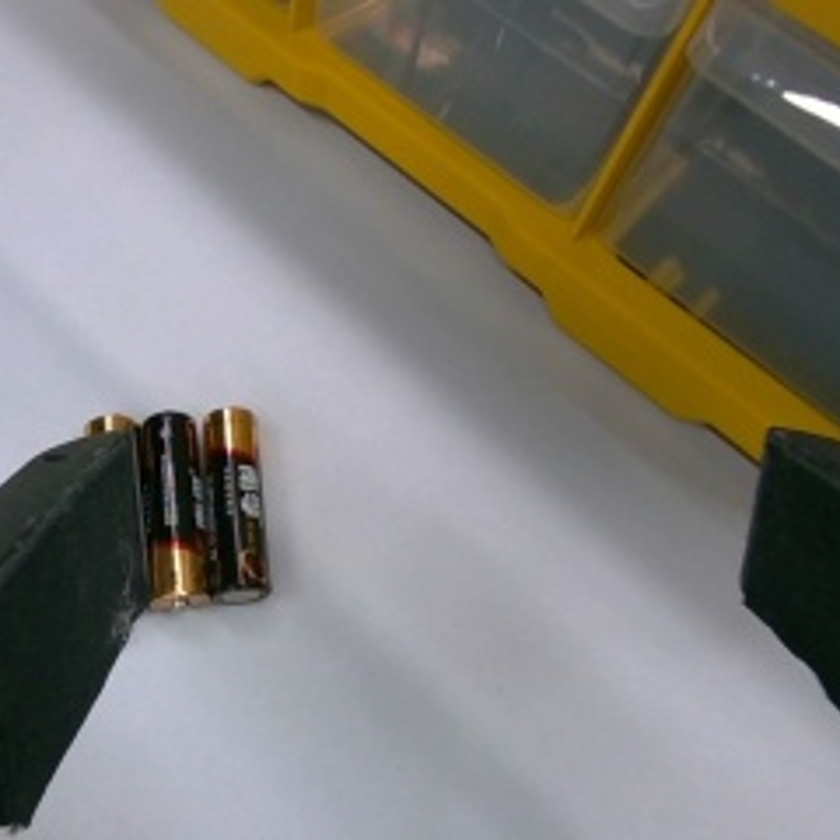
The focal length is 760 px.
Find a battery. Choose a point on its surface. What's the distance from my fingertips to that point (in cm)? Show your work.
Where the fingertips would meet: at (439, 464), depth ≈ 11.2 cm
Battery: at (236, 481), depth ≈ 19.1 cm
Ahead = object depth - fingertip depth = 19.1 - 11.2 = 7.9 cm
Right of the fingertips ≈ -4.5 cm
Down from the fingertips ≈ 0.9 cm
Total distance = √(ahead² + right² + down²) = √(7.9² + (-4.5)² + 0.9²) = 9.1 cm
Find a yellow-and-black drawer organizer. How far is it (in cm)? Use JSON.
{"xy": [792, 187], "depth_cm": 18.2}
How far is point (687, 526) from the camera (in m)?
0.218
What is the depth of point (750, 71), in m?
0.162
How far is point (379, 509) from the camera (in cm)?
20.5
